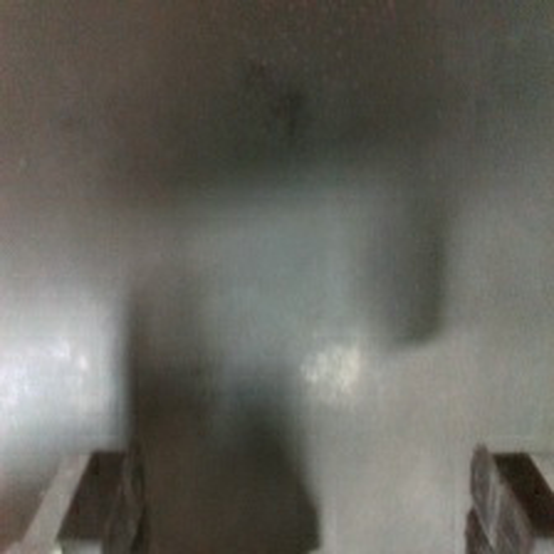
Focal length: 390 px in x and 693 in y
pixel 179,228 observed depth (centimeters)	8
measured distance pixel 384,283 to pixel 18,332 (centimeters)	8
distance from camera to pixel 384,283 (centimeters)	9
